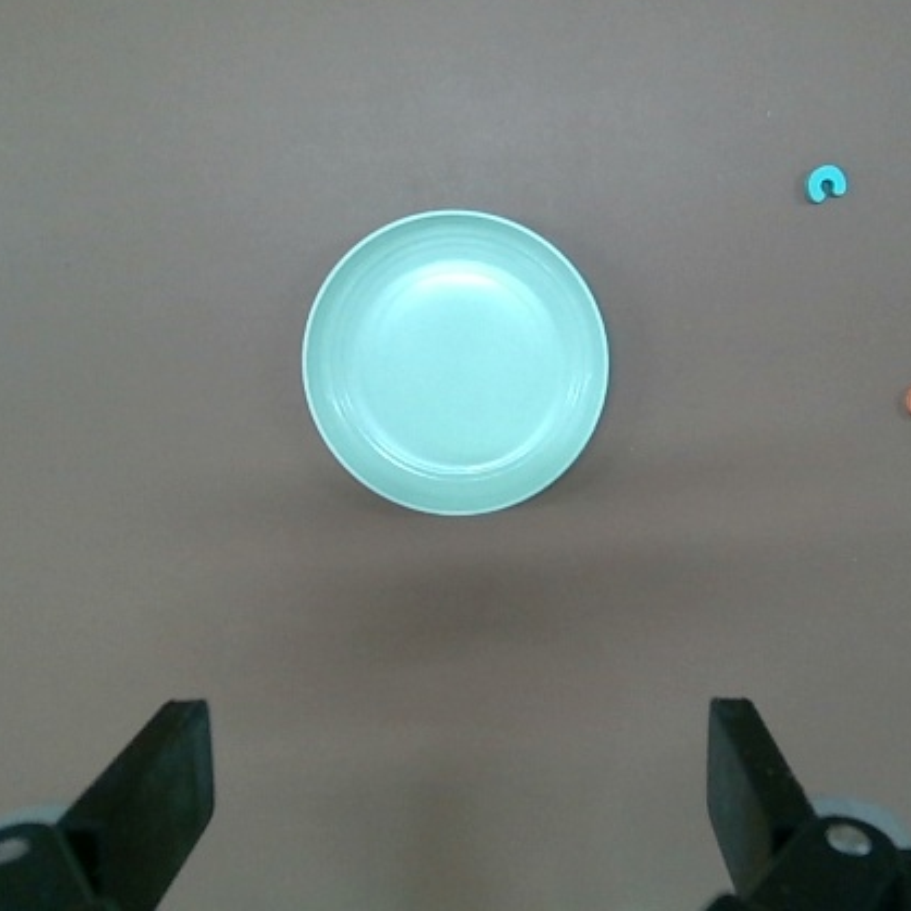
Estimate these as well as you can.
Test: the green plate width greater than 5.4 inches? yes
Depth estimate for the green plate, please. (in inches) 22.1
